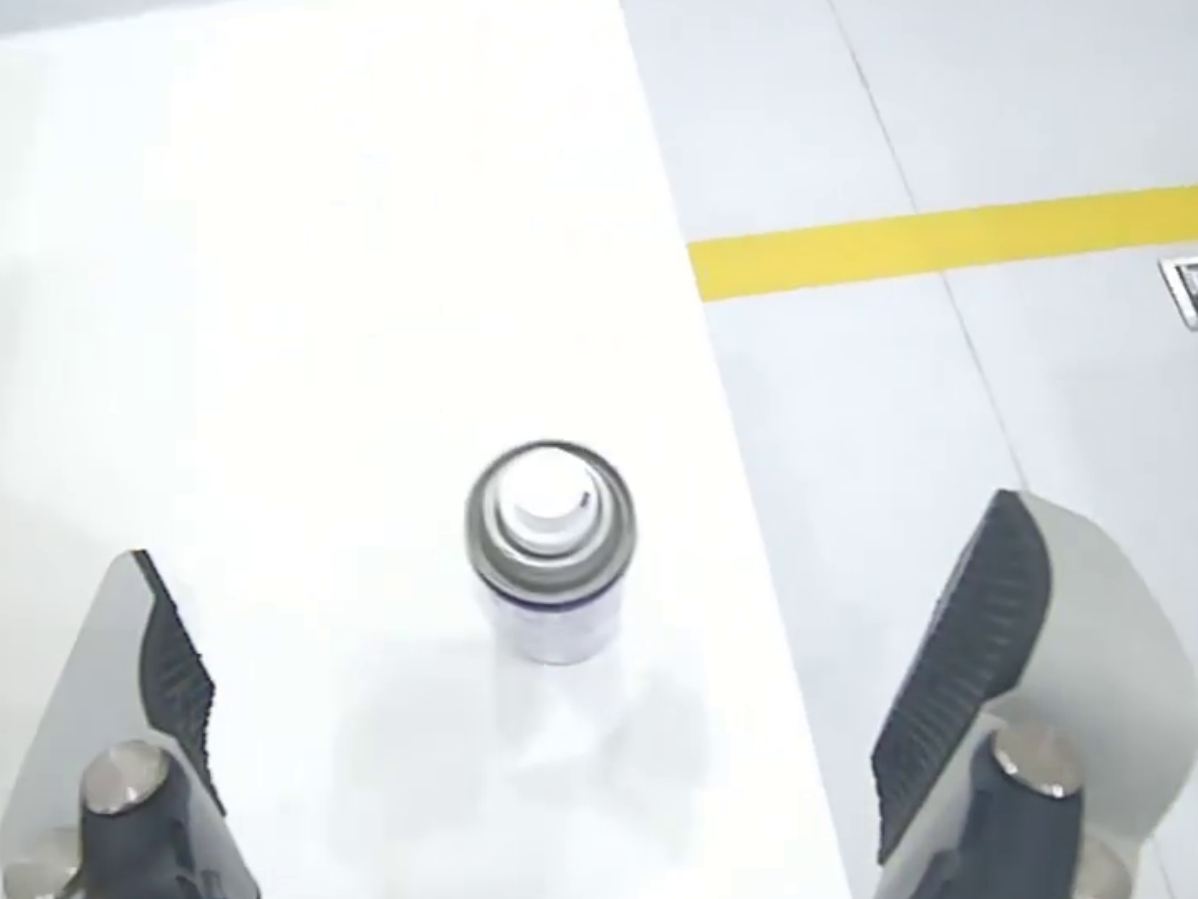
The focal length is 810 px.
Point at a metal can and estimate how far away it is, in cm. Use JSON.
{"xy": [553, 531], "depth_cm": 19.6}
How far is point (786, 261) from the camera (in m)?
1.086
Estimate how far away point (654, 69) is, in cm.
122.6
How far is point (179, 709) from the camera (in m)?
0.095
